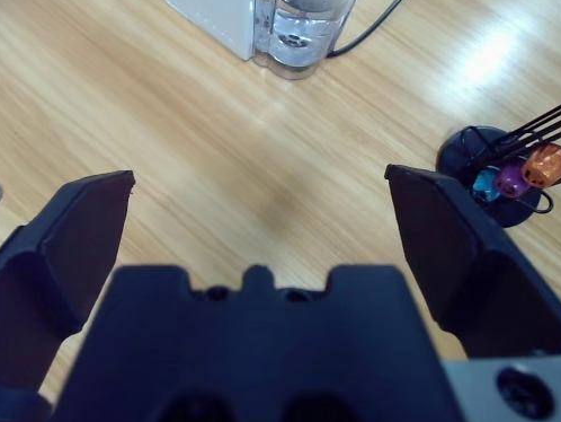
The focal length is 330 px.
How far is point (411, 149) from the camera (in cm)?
36.2
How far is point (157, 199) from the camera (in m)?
0.334
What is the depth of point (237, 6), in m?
0.306
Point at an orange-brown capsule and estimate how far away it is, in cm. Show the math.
Position in the image: (550, 163)
Edge pixels: (533, 151), (560, 178)
Span in the image = √((560 - 533)² + (178 - 151)²) = 38 px
Physical span ≈ 2.8 cm
Distance from the camera = focal length × physical span / span in the image = 330 × 2.8 / 38 = 24.3 cm
